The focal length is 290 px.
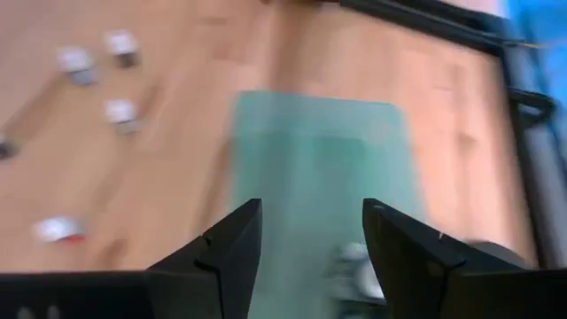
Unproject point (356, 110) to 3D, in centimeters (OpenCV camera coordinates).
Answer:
(9.3, -6.9, 39.4)

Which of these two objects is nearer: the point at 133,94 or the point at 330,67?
the point at 133,94

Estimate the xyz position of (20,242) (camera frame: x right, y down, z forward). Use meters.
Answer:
(-0.238, 0.072, 0.254)

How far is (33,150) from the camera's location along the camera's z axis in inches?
11.29

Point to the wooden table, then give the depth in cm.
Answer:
(168, 146), 31.8 cm

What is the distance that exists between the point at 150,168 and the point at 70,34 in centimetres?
20.9

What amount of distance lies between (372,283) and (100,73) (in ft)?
1.22

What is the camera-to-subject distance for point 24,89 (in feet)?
1.02

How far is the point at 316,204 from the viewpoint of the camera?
1.071 feet

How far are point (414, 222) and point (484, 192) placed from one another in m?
0.38

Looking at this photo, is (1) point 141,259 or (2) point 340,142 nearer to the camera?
(1) point 141,259

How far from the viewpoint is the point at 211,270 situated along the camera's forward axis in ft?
0.19

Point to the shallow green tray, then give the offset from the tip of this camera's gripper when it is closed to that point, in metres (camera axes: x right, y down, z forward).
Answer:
(301, 186), offset (0.005, 0.011, 0.223)

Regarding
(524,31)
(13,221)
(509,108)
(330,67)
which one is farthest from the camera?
(524,31)

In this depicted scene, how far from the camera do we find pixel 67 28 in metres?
0.35

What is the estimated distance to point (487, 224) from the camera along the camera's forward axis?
1.192 feet

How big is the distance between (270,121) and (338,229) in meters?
0.15

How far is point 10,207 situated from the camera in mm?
262

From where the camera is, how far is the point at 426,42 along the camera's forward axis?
19.04 inches
